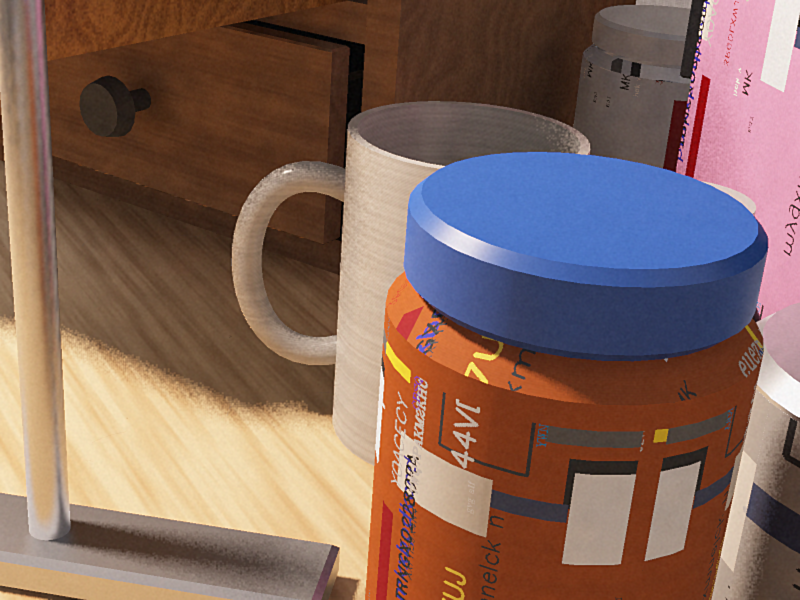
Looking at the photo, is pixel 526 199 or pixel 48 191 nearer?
pixel 526 199

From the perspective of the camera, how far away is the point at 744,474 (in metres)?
0.255

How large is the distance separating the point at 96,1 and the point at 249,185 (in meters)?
0.166

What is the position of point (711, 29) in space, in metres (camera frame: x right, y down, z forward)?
(0.100, -0.087, 0.398)

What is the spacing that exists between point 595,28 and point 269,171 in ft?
0.556

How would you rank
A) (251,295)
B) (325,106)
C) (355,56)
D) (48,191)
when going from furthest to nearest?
(355,56) → (325,106) → (251,295) → (48,191)

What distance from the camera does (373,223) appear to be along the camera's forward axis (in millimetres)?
380

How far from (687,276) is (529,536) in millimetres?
48

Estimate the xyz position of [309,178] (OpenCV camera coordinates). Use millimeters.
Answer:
(-29, -39, 398)

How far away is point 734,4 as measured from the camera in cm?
38.4

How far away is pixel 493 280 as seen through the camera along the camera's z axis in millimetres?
183

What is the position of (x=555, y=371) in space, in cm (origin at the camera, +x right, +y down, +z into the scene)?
(2.3, 1.1, 18.5)

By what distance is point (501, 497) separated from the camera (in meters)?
0.192

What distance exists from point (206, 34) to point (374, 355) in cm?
21.0

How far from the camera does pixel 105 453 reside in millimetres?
406

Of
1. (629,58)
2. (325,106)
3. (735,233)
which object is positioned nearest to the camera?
(735,233)

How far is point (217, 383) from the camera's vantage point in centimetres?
45.4

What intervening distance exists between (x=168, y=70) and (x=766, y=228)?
0.296 meters

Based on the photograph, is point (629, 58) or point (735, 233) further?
point (629, 58)

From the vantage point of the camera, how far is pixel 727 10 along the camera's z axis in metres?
0.388

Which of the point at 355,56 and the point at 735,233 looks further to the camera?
the point at 355,56

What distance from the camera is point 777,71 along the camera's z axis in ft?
1.186

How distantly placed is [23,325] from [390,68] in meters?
0.233
